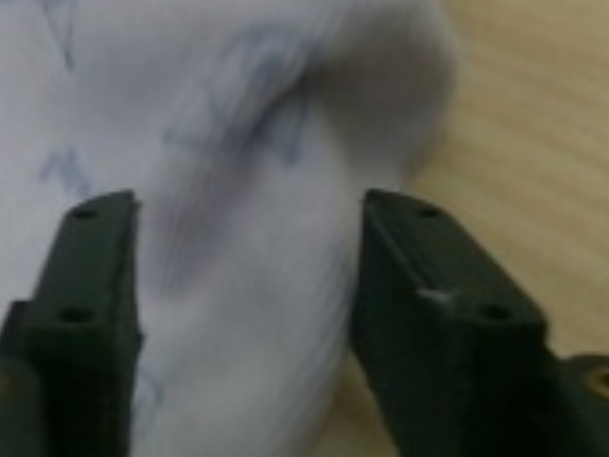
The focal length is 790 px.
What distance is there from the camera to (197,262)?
0.108 metres

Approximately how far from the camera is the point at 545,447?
0.074 meters

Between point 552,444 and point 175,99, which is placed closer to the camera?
point 552,444

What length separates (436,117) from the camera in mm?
141

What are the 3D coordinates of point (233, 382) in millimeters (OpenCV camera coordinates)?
(-9, 19, 98)

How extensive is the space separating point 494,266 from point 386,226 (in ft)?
0.046

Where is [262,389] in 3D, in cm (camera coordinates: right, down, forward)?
(-0.5, 2.0, 9.8)

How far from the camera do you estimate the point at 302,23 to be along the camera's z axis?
118mm

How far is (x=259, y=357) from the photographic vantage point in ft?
0.326

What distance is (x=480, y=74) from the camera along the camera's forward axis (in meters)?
0.155

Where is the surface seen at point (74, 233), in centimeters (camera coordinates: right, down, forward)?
(-2.6, 0.1, 8.7)

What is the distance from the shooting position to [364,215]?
9.7cm

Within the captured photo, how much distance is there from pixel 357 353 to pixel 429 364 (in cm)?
2.1

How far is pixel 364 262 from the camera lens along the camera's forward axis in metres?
0.097

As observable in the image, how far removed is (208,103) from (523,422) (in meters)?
0.062

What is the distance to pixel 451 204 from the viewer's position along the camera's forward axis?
138 millimetres

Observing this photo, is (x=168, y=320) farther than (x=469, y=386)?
Yes

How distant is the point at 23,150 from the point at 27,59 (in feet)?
0.065

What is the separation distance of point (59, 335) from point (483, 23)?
11.9cm

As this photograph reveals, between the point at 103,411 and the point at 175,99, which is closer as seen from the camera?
the point at 103,411

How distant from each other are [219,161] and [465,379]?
0.166 feet
